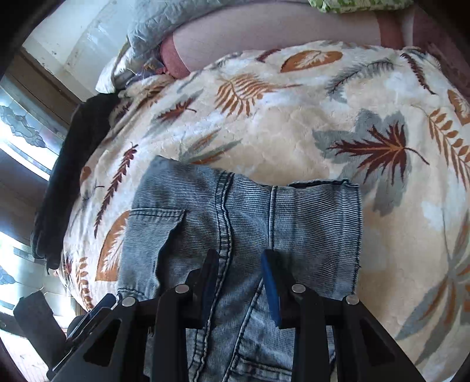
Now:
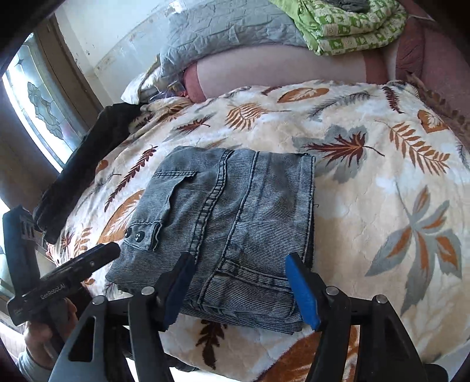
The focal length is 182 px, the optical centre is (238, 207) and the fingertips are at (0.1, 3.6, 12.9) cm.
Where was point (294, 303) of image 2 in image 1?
out of view
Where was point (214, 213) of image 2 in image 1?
[223, 299]
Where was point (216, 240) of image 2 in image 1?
[227, 331]
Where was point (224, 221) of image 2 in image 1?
[236, 306]
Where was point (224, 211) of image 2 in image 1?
[237, 295]
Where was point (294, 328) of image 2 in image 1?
out of view
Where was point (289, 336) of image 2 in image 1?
out of view
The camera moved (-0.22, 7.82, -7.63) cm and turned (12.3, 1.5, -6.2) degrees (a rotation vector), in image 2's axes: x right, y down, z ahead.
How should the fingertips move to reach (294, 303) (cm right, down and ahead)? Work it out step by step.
In image 1: out of view, so can't triangulate
Depth by eye ≈ 11.5 cm
Right of the camera ≈ 4.1 cm
Down from the camera ≈ 7.0 cm
From the fingertips = (right, down, depth) − fingertips = (4.1, 7.0, 11.5) − (0.1, 3.6, 12.9) = (4.0, 3.4, -1.4) cm
Would the fingertips close on that exact spot? no
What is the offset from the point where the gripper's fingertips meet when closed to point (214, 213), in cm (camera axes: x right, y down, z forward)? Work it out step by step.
In image 1: (223, 299)
Lens distortion: small
Without the rotation = (223, 299) rotated by (-12.3, -1.5, 6.2) degrees = (202, 352)
Parallax in y = 352 − 213 = 139 px
Pixels from centre = 352 − 207 = 145 px
Depth = (focal length × move down − pixels from centre × move ahead) / parallax = (182 × 7.82 − 145 × (-7.63)) / 139 = (1423.24 − (-1106.35)) / 139 = 2529.59 / 139 = 18.2 cm
Right of the camera = (x − centre x) × depth / focal length = (214 − 238) × 18.2 / 182 = -2.4 cm
Down from the camera = (y − centre y) × depth / focal length = (213 − 207) × 18.2 / 182 = 0.6 cm
From the fingertips = (right, down, depth) − fingertips = (-2.4, 0.6, 18.2) − (0.1, 3.6, 12.9) = (-2.5, -3.0, 5.3) cm
Would the fingertips close on that exact spot? no
